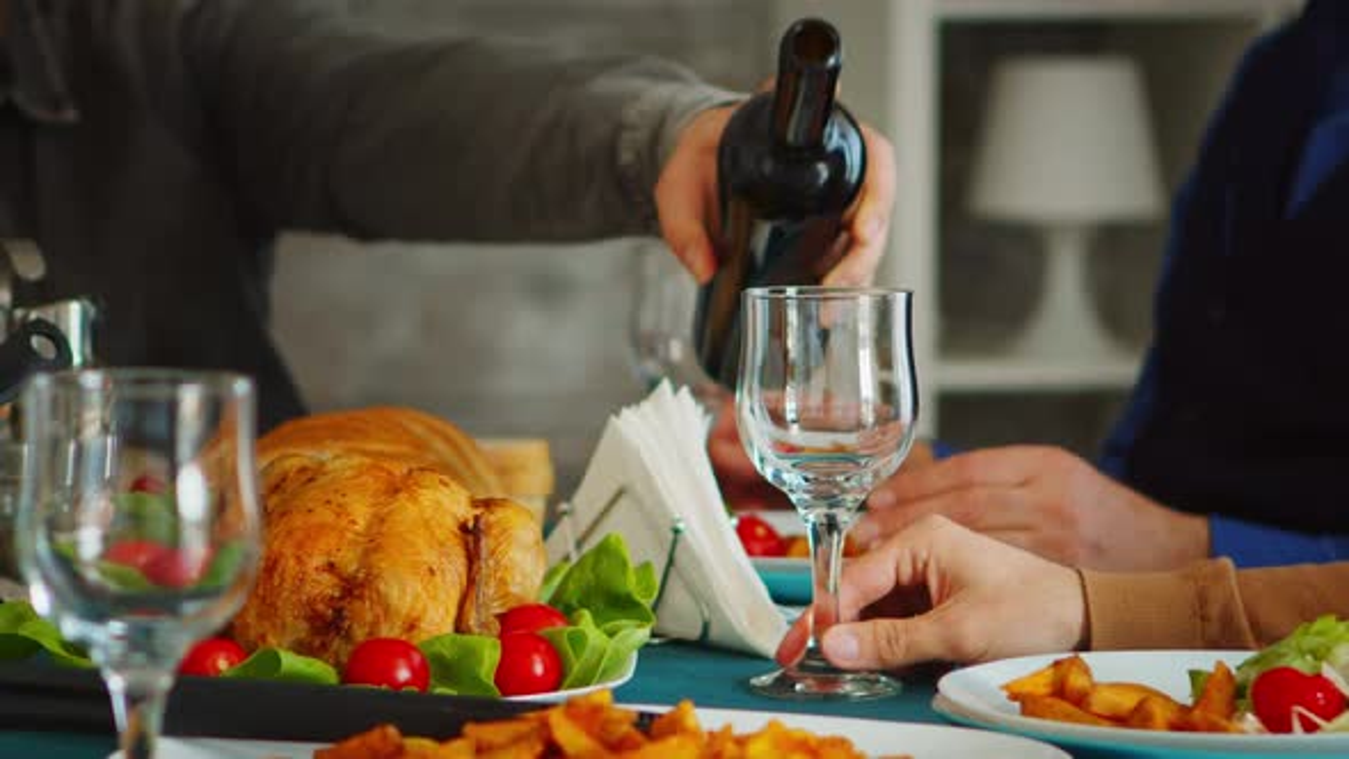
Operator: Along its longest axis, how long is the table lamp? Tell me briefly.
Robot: Around 0.29 m, longest side.
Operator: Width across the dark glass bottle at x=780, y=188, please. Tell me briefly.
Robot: About 0.07 m, judging by the image.
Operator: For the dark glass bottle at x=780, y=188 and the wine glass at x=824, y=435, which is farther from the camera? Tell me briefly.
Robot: It would be the dark glass bottle.
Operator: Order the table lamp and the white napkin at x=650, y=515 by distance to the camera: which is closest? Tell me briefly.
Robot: The white napkin, it seems.
